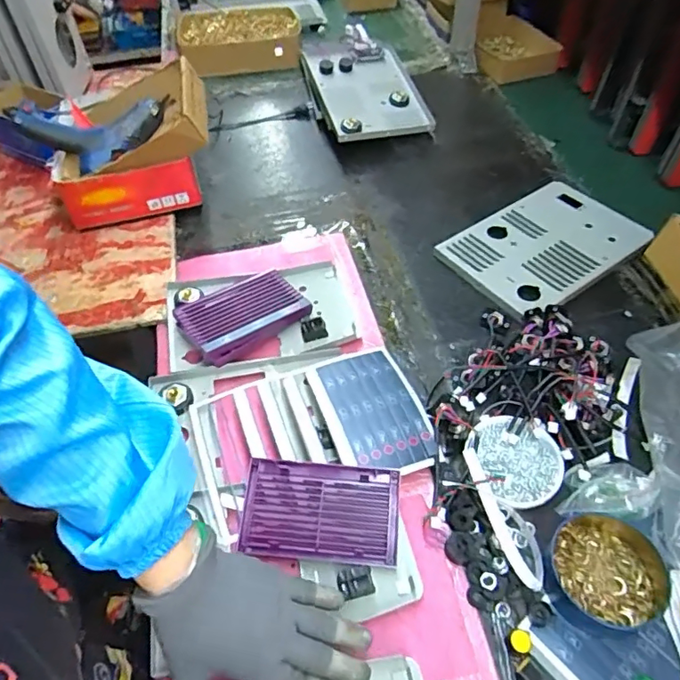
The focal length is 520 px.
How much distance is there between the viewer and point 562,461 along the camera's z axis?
0.546 meters

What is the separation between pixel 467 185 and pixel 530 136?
22.5 centimetres

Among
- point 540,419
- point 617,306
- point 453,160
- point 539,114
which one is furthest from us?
point 539,114

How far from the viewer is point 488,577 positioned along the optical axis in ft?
1.566

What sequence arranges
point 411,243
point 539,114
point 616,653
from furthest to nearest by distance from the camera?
point 539,114 → point 411,243 → point 616,653

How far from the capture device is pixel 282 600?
16.07 inches

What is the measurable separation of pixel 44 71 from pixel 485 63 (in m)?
0.918

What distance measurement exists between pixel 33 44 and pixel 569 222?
997 mm

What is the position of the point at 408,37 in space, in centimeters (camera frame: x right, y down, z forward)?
(18.1, -79.1, 136.0)

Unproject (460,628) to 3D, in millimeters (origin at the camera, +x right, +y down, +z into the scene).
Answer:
(107, 255, 459)

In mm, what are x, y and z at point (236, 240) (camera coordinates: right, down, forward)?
(-164, -157, 822)

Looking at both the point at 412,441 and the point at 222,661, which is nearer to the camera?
the point at 222,661

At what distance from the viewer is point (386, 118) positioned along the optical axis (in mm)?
960

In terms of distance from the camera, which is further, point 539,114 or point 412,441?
point 539,114

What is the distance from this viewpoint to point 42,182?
3.025ft

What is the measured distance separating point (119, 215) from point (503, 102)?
824 mm

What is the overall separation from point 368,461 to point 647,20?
3.058ft

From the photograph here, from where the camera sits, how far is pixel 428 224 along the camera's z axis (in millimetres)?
819

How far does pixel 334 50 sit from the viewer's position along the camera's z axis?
1.094m

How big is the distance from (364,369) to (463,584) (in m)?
0.243

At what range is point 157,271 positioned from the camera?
75.2 cm

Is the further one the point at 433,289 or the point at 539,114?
the point at 539,114

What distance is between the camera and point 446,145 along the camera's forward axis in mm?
1029
